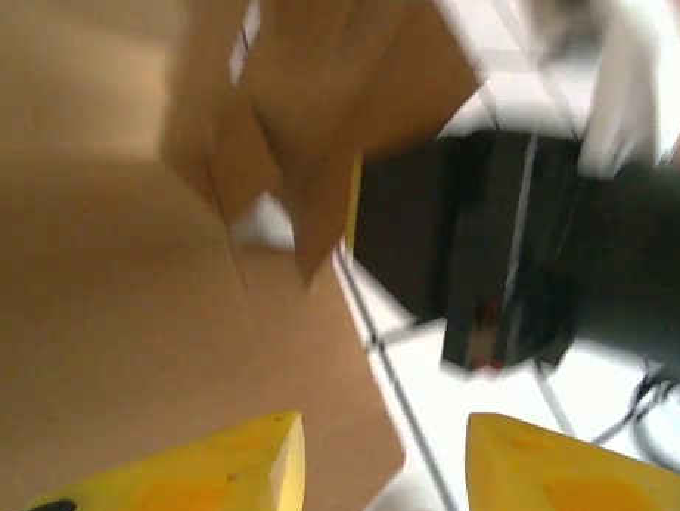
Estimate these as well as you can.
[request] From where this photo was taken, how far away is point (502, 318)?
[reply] I'd say 0.137 meters.
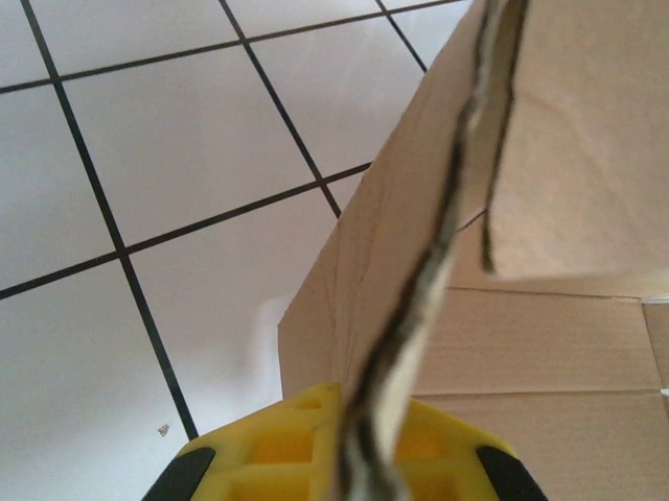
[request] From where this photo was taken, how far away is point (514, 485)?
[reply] I'd say 0.054 meters.
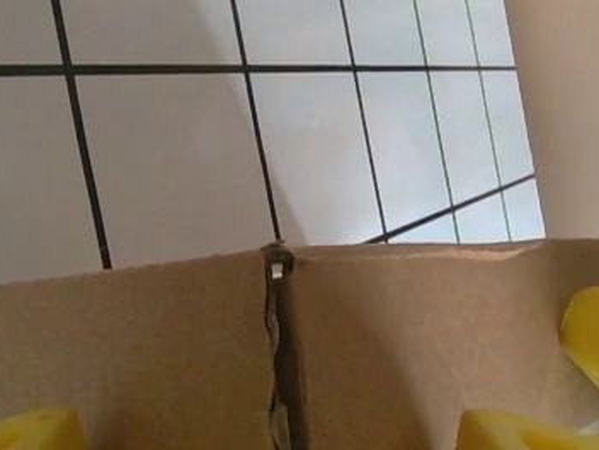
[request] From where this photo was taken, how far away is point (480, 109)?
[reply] I'd say 0.546 meters.
